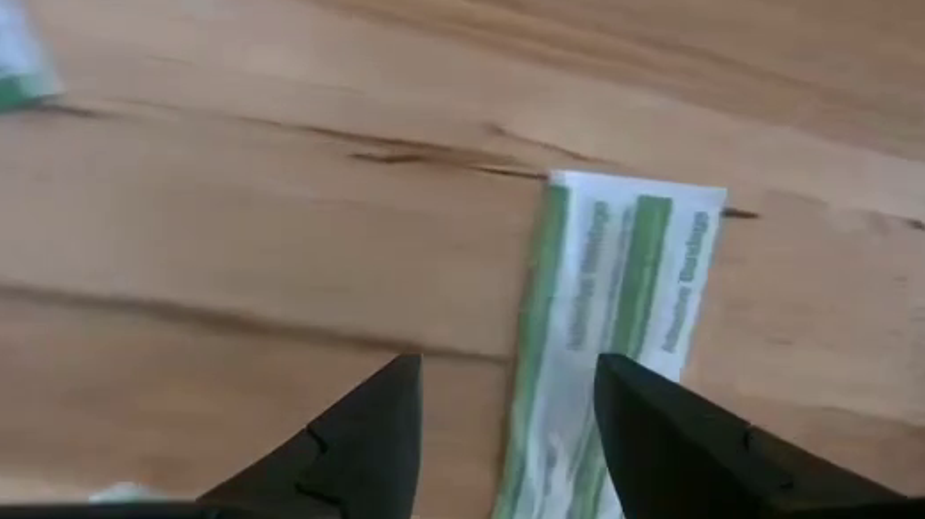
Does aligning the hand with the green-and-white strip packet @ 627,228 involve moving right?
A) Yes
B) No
A
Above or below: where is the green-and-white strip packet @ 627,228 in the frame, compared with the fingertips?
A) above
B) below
A
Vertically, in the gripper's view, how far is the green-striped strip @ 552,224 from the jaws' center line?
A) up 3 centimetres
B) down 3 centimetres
A
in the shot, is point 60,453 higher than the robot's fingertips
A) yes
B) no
B
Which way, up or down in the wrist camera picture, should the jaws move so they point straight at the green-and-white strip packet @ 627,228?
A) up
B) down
A
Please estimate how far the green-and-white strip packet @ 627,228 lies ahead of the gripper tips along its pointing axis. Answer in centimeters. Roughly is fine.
1 centimetre.
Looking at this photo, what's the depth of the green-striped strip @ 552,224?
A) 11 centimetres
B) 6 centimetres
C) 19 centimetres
A
